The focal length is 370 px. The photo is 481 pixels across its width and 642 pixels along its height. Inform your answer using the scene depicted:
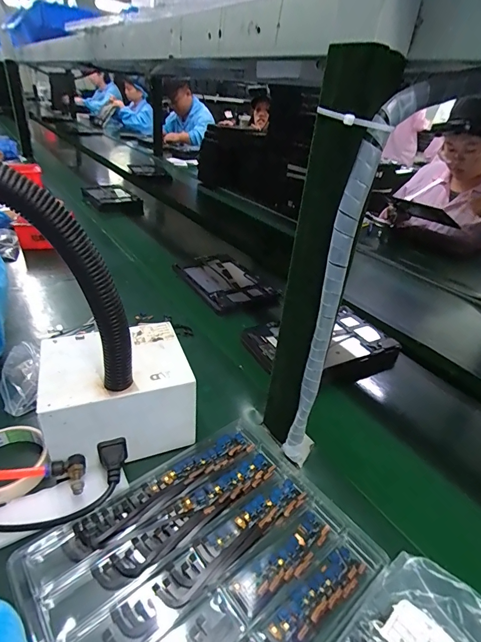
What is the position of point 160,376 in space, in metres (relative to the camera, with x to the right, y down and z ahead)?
(-0.088, 0.061, 0.400)

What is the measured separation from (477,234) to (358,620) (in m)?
1.33

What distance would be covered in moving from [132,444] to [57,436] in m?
0.08

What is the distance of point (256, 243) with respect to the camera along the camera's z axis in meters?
1.68

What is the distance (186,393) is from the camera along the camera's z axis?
1.320 feet

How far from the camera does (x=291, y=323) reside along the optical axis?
0.39 m

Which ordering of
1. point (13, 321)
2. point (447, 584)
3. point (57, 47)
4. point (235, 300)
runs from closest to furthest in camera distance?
1. point (447, 584)
2. point (13, 321)
3. point (235, 300)
4. point (57, 47)

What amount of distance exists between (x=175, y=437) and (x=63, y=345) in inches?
6.74

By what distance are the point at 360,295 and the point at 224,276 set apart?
0.62 metres

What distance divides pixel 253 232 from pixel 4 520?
4.703 feet

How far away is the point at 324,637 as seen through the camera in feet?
0.97

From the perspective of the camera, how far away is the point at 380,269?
1.24m

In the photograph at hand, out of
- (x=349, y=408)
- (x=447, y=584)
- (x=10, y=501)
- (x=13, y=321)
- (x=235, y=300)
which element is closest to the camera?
(x=447, y=584)

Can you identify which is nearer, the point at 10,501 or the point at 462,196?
the point at 10,501

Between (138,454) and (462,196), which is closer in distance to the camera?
(138,454)

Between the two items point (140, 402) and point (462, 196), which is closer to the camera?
point (140, 402)

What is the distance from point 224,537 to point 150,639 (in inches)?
3.79

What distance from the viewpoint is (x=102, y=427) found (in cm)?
38.2

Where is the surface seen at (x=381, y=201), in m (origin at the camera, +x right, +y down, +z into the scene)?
(0.586, -0.499, 1.527)

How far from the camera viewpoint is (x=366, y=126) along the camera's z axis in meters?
0.27

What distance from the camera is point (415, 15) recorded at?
25.1cm

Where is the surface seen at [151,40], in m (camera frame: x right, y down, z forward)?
(-0.180, -0.567, 0.742)

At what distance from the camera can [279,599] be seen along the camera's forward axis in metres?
0.32
